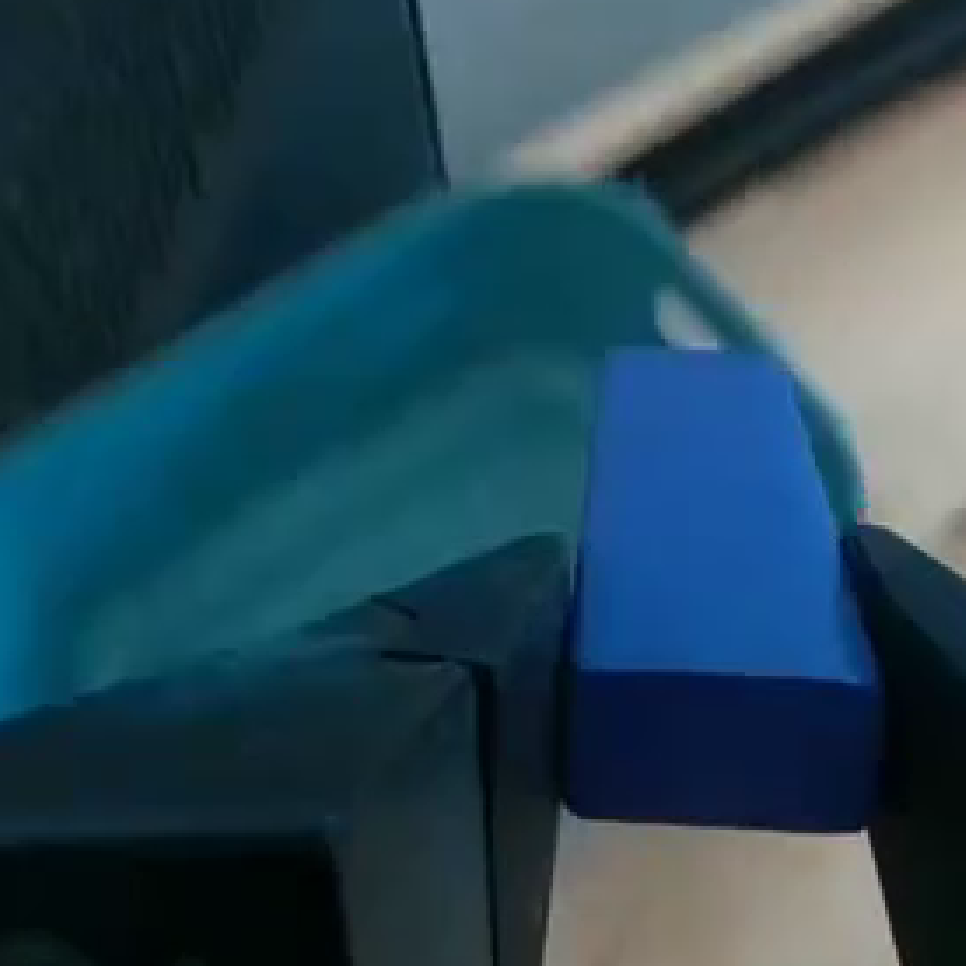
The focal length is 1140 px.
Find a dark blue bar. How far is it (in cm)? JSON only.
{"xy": [715, 575], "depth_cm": 9.7}
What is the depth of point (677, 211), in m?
0.29
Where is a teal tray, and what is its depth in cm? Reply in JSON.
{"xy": [267, 502], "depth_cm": 25.0}
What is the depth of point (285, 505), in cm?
25.2
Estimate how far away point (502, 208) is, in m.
0.22
